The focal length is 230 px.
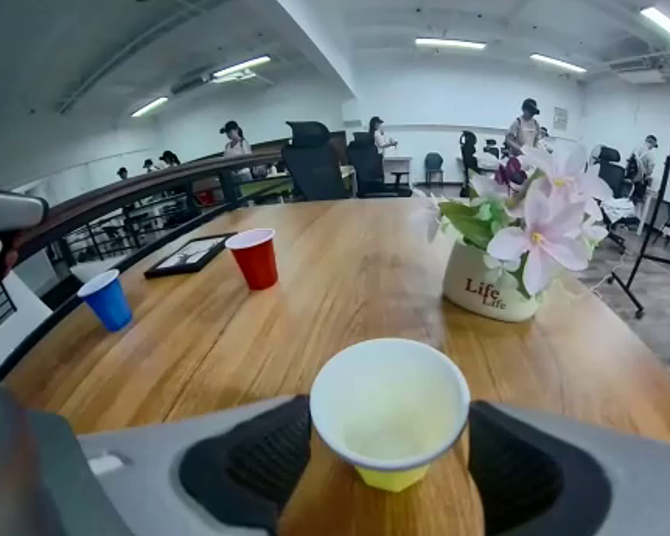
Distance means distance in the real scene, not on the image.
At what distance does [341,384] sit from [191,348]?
24.0cm

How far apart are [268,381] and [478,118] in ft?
20.493

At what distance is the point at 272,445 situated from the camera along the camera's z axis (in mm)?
64

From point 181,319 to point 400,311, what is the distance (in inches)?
12.18

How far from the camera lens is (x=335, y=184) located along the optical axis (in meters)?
1.581

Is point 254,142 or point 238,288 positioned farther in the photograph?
point 254,142

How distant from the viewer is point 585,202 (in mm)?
98

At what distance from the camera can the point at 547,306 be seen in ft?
0.720

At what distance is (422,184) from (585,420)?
6.011 metres

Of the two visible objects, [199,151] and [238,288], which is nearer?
[238,288]

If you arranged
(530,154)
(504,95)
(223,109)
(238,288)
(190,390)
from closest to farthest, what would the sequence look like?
(530,154) < (190,390) < (238,288) < (504,95) < (223,109)

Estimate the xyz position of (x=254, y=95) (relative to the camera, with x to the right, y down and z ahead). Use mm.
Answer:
(-2034, -3998, 4887)

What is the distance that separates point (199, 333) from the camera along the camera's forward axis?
0.287 m

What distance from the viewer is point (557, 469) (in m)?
0.026

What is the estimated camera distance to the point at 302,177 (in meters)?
1.356

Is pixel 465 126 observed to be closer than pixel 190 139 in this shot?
Yes

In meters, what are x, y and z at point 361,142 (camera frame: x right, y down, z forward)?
(0.272, -1.518, 2.651)

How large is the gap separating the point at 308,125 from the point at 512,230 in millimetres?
1541

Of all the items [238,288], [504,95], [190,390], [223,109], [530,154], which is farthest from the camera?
[223,109]

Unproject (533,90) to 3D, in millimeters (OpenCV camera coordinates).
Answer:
(4177, -4163, 3366)

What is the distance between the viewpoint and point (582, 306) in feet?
0.661

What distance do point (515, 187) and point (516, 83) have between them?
649.7 centimetres

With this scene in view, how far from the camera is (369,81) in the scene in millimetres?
4499
